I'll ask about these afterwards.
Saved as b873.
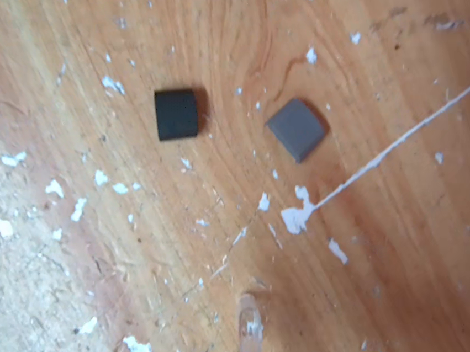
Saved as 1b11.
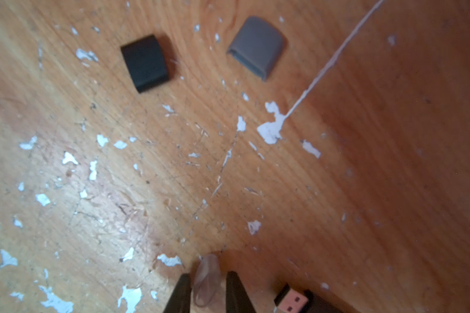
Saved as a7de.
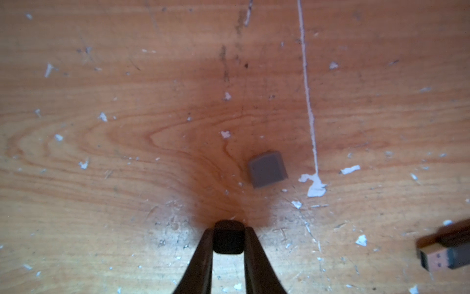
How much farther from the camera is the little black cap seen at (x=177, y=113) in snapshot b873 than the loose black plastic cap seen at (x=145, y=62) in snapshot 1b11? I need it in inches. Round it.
2 inches
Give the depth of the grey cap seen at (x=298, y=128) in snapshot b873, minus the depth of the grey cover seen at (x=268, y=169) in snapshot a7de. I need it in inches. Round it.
2 inches
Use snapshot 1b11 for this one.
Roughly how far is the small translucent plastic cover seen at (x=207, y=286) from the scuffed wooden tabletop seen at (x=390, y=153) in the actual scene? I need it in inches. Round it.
about 4 inches
